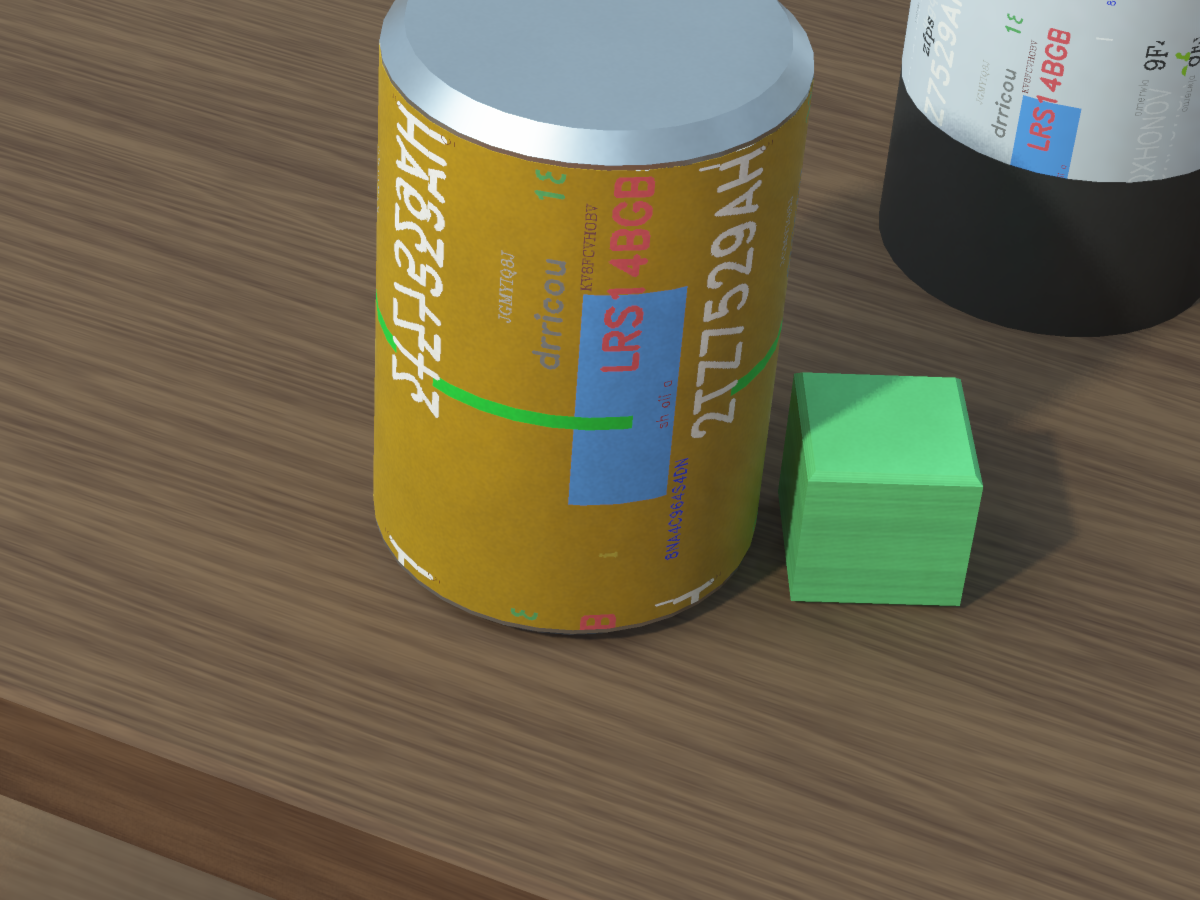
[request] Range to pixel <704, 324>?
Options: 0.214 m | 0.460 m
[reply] 0.460 m
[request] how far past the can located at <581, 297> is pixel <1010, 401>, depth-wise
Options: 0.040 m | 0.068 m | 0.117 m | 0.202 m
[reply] 0.117 m
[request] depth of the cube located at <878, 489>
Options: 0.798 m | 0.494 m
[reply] 0.494 m
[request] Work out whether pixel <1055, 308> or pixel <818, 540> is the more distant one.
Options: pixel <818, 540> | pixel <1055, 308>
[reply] pixel <1055, 308>
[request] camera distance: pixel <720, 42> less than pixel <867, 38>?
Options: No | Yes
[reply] Yes
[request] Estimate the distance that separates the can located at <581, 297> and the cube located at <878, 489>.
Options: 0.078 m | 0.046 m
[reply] 0.078 m
